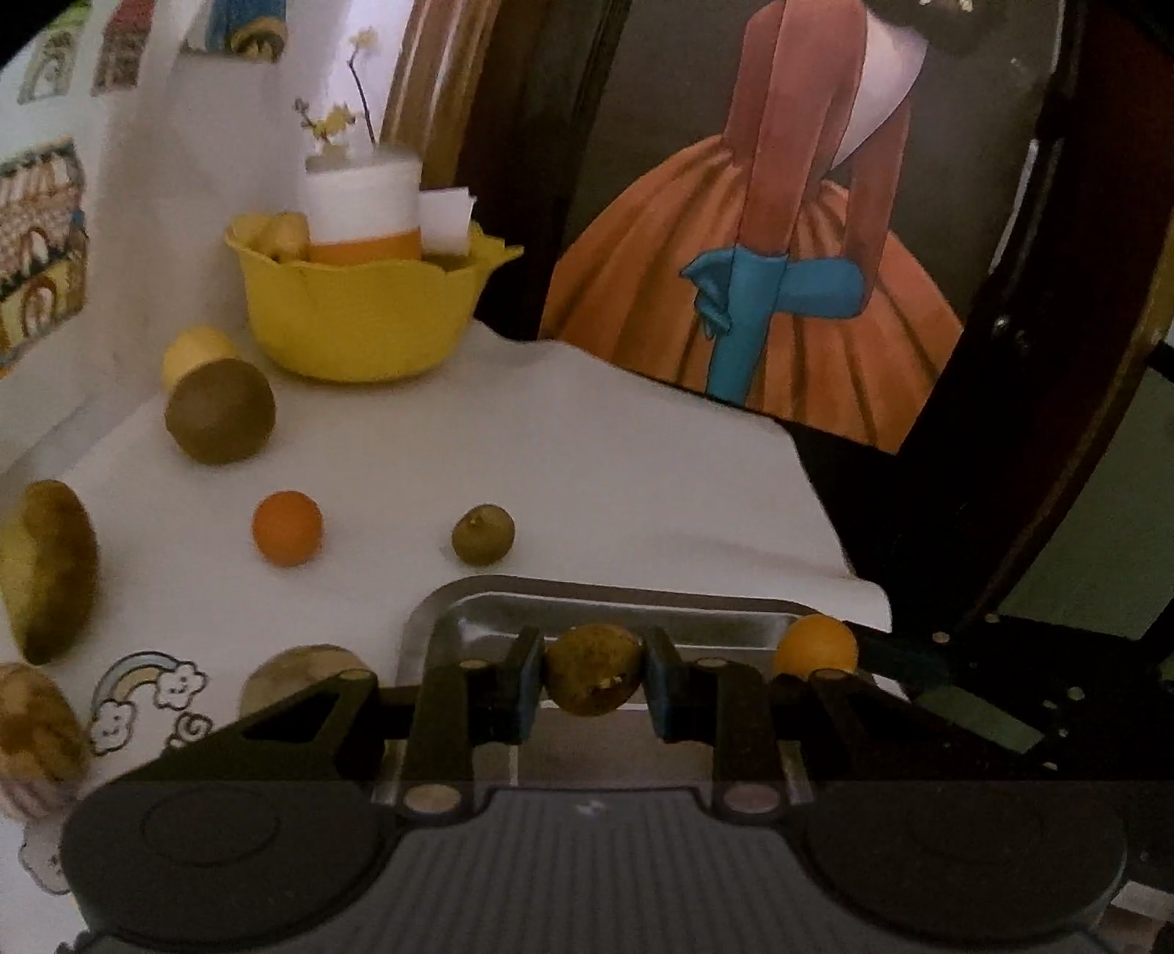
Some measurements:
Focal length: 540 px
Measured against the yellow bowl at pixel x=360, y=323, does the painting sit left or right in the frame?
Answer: right
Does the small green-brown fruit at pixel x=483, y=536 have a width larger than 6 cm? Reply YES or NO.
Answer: NO
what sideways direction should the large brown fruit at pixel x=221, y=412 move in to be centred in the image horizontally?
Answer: right
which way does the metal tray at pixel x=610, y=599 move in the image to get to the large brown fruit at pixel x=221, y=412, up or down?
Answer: up
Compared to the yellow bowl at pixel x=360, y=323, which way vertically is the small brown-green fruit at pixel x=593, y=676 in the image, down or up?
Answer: down
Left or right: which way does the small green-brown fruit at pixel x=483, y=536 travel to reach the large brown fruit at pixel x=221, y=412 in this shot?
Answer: left
